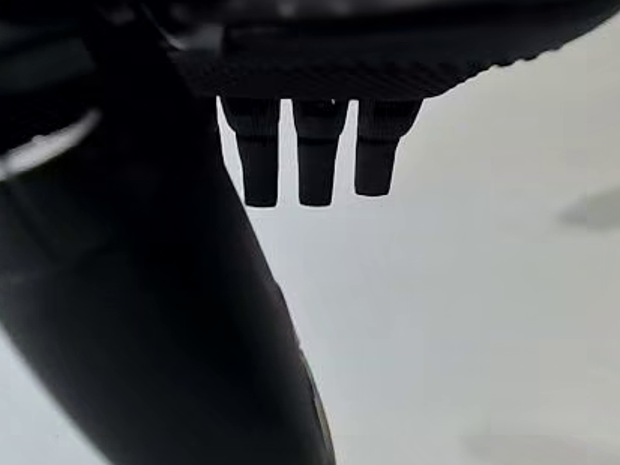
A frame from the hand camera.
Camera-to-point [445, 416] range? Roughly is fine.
approx. 37 cm
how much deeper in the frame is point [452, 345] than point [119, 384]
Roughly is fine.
approx. 31 cm
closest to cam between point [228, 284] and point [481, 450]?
point [228, 284]
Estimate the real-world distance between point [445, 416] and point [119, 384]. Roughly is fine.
approx. 36 cm
